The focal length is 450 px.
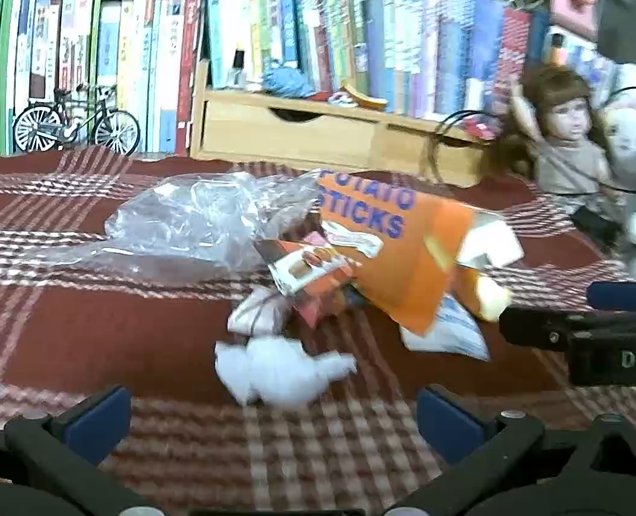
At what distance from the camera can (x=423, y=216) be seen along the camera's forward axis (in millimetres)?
264

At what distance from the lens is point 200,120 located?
54.8 cm

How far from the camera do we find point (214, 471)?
6.42 inches

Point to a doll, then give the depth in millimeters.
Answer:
[564,139], 546 millimeters

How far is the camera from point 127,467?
0.501ft

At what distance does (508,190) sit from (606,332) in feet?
1.53

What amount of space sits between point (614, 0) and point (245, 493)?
104.5 centimetres

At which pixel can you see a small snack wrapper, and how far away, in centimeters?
(310, 266), 25.5 centimeters

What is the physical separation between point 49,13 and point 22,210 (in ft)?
1.03

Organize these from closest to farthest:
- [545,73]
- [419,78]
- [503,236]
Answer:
[503,236], [545,73], [419,78]

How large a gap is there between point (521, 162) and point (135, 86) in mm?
541

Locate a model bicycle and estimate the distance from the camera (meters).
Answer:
[77, 123], 0.512 meters

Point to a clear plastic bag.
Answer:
[194, 223]

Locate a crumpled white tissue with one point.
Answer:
(280,370)

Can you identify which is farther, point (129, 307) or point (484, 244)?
point (484, 244)

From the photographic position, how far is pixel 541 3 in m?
0.59

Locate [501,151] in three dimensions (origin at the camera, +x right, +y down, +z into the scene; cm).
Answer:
(26.9, -15.6, 61.1)

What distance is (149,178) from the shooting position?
1.451 ft

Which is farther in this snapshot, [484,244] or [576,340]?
[484,244]

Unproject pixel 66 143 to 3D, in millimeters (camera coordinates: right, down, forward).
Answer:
(-319, -152, 504)

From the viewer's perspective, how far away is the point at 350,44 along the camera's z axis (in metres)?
0.60

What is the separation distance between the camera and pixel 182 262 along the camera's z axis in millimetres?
251
